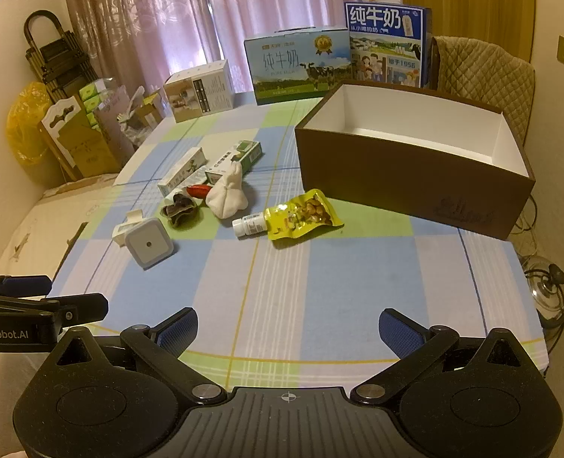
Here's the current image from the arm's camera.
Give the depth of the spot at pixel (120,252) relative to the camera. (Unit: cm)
43.6 cm

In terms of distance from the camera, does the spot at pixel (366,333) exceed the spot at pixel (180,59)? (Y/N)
N

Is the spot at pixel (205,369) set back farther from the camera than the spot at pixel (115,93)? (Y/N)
N

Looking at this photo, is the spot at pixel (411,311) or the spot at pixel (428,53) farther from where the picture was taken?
The spot at pixel (428,53)

